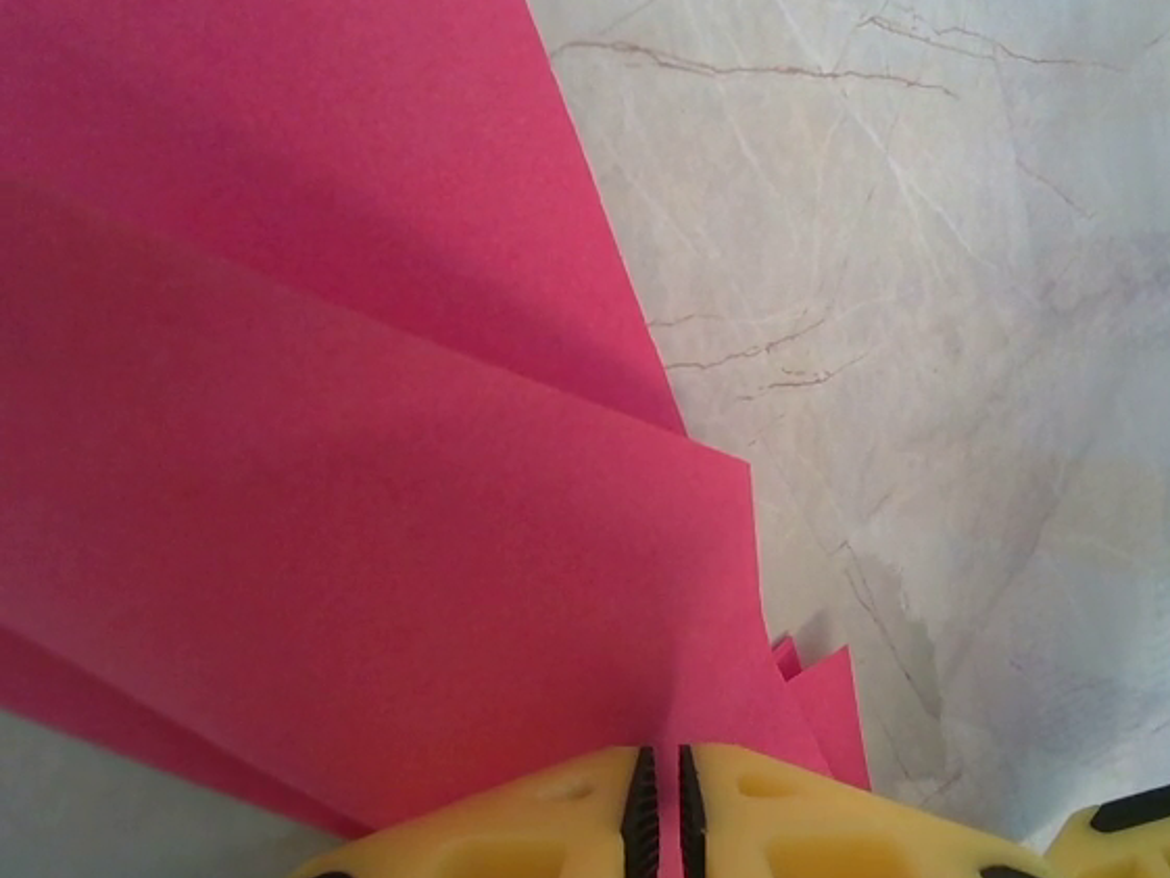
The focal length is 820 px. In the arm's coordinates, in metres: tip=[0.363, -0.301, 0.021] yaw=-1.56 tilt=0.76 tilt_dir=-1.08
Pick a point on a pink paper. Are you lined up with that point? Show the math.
Pink paper: pixel (313, 493)
Spot straight below the gripper: (658, 781)
Error right in the image ≈ -0.036 m
Error up in the image ≈ 0.037 m
Image right, in the arm's axes = (cos(yaw), sin(yaw)) = (cos(-1.56), sin(-1.56)) = (0.011, -1.000)
Image up, in the arm's axes = (-sin(yaw), cos(yaw)) = (1.000, 0.011)
Move = error right × image right + error up × image up = -0.036 × (0.011, -1.000) + 0.037 × (1.000, 0.011) = (0.037, 0.036) m
Goal = tip + move = (0.363, -0.301) + (0.037, 0.036) = (0.400, -0.265) m
Distance to move = √(0.037² + 0.036²) = 0.052 m
Lined up (within 0.02 m)? 0.052 ≥ 0.02, so no
